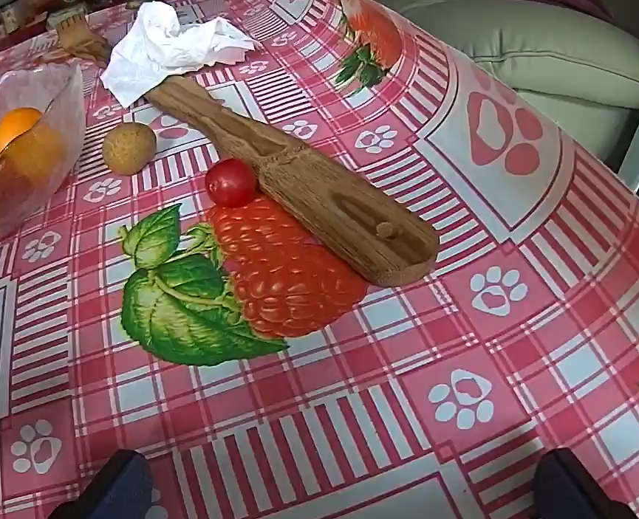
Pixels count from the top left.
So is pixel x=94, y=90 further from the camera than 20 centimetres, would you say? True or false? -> true
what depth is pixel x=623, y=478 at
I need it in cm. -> About 9.3 centimetres from the camera.
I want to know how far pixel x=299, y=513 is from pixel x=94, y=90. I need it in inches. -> Approximately 12.1 inches.
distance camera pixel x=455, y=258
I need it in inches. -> Somewhere near 6.0 inches.
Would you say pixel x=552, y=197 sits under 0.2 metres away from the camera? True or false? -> true
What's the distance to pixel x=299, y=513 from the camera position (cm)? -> 10.0 centimetres.
